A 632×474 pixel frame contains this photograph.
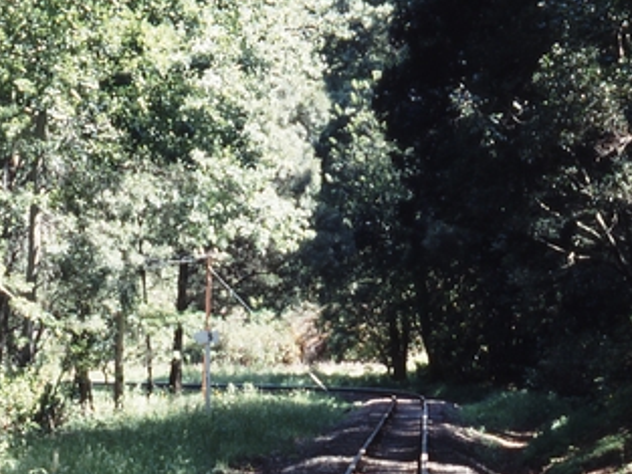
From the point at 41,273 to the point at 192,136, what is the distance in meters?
7.28

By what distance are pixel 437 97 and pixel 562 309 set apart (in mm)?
7032

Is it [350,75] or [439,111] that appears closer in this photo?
[439,111]

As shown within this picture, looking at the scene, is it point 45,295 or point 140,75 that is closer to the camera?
point 140,75

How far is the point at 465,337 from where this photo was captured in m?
50.8

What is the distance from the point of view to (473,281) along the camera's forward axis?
42531mm

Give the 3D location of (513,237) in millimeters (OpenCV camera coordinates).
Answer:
(4421, 6, 27382)

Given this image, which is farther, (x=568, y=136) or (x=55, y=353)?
(x=55, y=353)

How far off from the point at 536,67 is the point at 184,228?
14026mm

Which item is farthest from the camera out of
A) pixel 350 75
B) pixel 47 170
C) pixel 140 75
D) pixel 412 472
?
pixel 350 75

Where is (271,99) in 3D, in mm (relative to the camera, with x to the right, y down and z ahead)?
(-1673, -5206, 47584)

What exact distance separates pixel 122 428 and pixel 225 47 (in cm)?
838

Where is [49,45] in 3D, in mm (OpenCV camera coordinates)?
(-4458, -3196, 21124)

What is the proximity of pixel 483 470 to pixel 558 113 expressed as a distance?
6.42 metres

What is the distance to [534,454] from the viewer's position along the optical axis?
24.9 metres

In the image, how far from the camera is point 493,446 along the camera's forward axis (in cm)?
2784

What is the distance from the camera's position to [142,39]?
22632 mm

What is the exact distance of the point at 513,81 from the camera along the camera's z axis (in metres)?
24.4

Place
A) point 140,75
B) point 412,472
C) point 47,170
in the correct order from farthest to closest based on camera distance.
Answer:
point 47,170 → point 140,75 → point 412,472

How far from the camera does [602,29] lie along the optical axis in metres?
13.8

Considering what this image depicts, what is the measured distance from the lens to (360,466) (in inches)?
803

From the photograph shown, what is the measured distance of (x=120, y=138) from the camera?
26.3m

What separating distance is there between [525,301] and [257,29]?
8.88m
